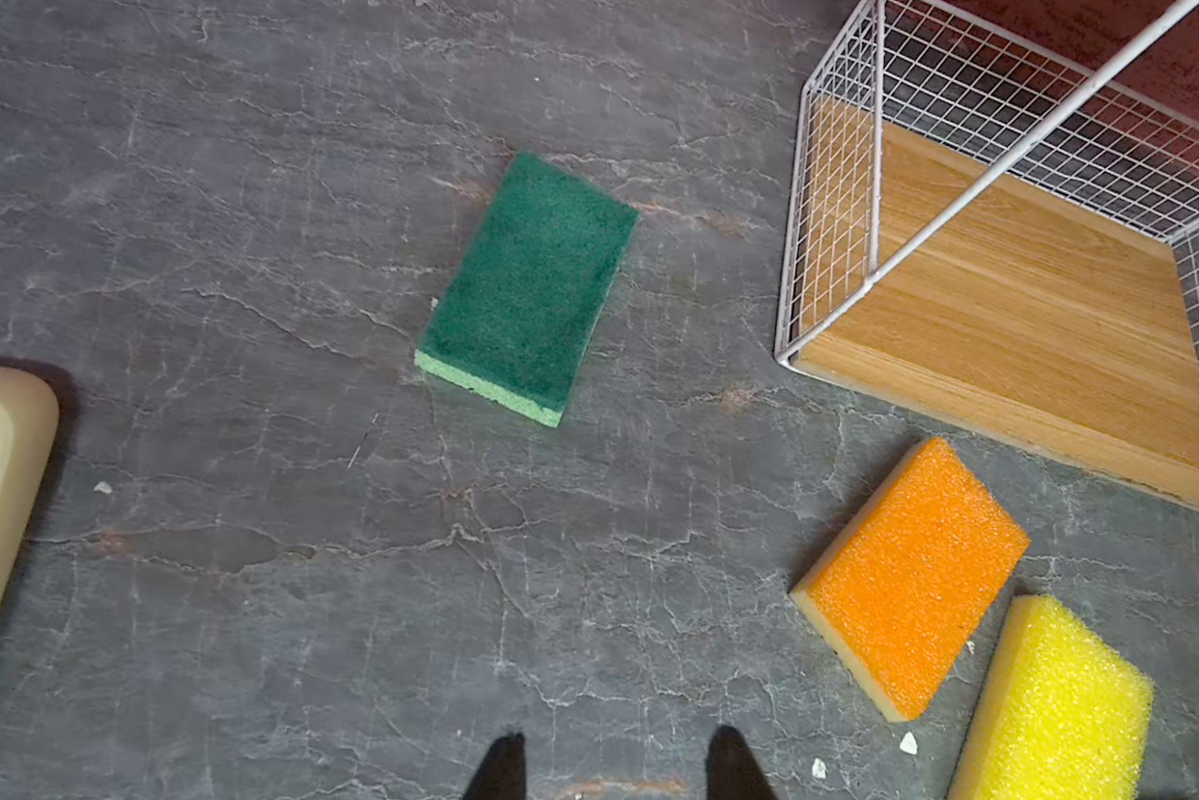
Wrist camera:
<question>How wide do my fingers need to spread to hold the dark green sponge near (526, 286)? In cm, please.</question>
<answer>~6.7 cm</answer>
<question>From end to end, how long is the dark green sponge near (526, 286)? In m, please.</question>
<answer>~0.117 m</answer>
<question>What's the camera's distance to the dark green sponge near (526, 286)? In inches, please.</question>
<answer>~11.9 in</answer>
